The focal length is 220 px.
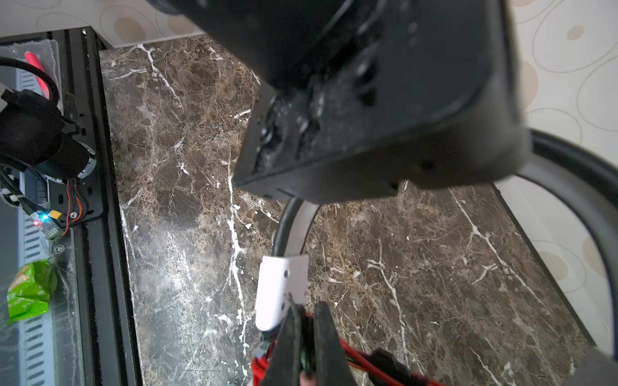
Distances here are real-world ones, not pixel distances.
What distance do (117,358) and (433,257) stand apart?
20.38 inches

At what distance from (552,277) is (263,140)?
65.9 cm

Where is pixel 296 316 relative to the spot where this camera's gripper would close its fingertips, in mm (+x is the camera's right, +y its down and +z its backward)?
(-3, -6, 12)

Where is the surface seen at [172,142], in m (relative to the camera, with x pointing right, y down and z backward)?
(-0.257, -0.083, -0.410)

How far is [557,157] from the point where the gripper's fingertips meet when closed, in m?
0.11

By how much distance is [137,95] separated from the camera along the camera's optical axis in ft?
1.42

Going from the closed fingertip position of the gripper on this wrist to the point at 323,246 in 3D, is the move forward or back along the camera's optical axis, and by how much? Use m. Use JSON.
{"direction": "forward", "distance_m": 0.291}

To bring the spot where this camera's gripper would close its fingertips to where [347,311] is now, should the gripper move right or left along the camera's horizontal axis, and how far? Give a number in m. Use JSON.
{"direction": "right", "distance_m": 0.065}

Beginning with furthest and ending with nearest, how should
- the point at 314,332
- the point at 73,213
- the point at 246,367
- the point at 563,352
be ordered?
1. the point at 563,352
2. the point at 73,213
3. the point at 246,367
4. the point at 314,332

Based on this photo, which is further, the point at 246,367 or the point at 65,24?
the point at 65,24

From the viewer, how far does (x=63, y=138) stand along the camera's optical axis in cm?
30.9

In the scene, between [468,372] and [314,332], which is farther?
[468,372]

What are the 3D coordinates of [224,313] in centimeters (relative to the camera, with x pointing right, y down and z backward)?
(-13.0, 17.8, -33.3)

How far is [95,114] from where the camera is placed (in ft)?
1.33

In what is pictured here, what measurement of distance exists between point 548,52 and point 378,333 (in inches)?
20.86

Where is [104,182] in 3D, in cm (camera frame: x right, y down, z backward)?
(-34.8, -1.2, -36.9)

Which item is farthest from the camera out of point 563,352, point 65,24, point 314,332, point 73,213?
point 65,24

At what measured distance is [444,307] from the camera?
37.9cm

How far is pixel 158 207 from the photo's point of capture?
0.37 m

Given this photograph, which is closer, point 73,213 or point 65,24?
point 73,213

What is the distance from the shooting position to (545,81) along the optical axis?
1.261 ft

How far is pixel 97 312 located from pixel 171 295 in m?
0.10

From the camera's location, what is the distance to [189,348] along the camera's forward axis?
12.37 inches

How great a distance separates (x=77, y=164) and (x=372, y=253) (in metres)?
0.50

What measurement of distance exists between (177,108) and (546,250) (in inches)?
31.60

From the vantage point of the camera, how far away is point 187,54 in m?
0.48

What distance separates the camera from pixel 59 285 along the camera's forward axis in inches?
12.40
